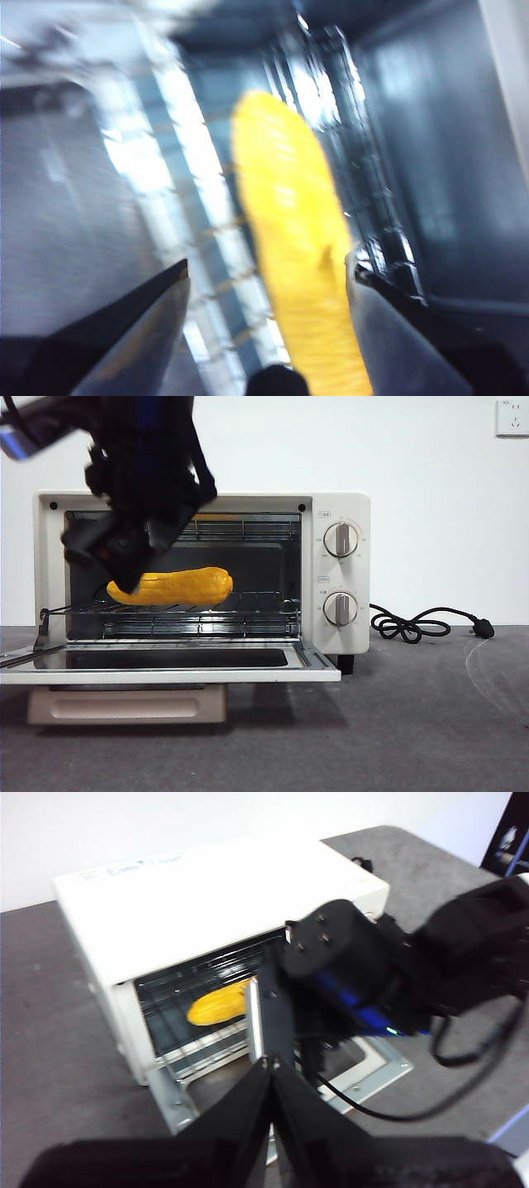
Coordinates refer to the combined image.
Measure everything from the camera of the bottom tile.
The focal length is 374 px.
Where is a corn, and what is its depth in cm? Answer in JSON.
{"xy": [216, 1006], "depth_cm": 43.6}
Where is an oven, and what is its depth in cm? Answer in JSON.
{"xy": [207, 891], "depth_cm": 43.3}
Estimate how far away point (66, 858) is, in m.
0.71
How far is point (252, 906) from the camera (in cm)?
41.6
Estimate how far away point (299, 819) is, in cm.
96.0
